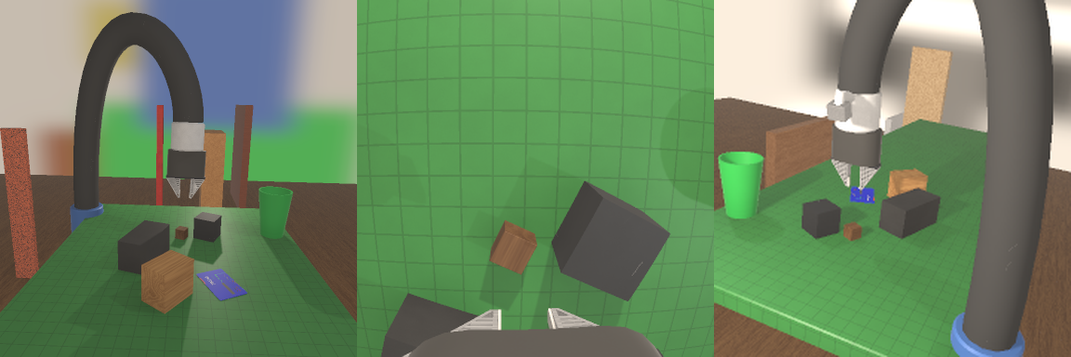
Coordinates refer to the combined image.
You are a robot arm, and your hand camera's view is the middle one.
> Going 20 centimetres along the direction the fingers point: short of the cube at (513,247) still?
No.
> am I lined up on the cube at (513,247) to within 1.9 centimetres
Yes.
